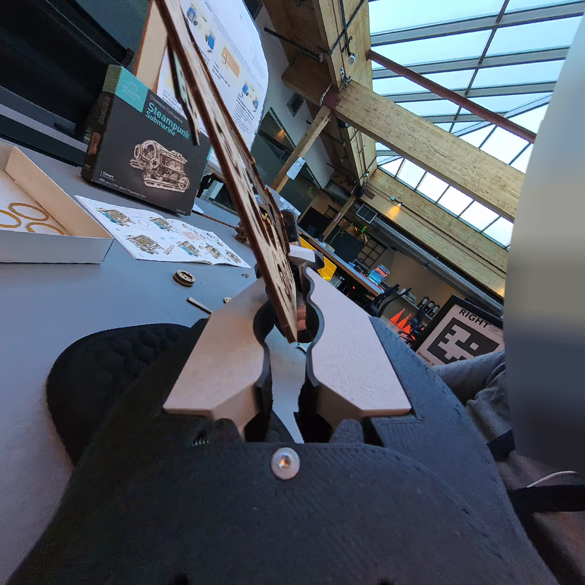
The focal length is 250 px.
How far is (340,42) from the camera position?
3.78m

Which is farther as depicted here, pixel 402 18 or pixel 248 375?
pixel 402 18

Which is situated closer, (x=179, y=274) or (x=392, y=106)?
(x=179, y=274)

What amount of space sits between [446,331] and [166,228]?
3.032 feet

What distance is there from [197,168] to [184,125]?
78 millimetres

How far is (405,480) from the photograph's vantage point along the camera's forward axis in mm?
48

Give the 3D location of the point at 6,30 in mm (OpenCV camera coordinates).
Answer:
(-893, -819, 767)

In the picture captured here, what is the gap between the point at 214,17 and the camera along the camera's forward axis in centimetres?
49.8

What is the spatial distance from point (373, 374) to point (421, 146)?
5230mm

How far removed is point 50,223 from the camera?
254 millimetres

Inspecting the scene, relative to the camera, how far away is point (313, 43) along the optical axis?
4.26 metres

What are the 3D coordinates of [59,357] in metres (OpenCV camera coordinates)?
(-0.141, 0.040, 0.148)

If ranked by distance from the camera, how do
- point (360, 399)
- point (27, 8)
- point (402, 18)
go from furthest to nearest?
point (402, 18) → point (27, 8) → point (360, 399)

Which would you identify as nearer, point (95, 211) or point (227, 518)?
point (227, 518)

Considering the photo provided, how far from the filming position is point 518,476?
0.734 feet

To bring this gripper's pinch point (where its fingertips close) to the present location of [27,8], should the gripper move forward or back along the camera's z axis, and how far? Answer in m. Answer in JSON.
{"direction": "forward", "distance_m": 0.595}

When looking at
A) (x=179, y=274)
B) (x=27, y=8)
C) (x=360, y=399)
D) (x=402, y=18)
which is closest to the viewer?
(x=360, y=399)

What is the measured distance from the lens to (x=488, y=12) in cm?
377.0

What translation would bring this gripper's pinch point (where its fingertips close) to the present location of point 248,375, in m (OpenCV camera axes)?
(-0.012, 0.039, -0.080)

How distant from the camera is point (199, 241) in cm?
48.5

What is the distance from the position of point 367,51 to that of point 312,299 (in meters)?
6.22

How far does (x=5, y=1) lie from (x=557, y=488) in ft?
5.06

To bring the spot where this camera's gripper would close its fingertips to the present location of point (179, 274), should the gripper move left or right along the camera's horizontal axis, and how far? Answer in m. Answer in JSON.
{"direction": "left", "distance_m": 0.151}

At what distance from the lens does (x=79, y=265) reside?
0.773 ft

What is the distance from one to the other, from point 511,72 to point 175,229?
7150mm

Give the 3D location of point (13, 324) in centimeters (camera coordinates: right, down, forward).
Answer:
(-17.9, 2.0, 15.7)

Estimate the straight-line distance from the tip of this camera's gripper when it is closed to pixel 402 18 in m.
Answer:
6.24
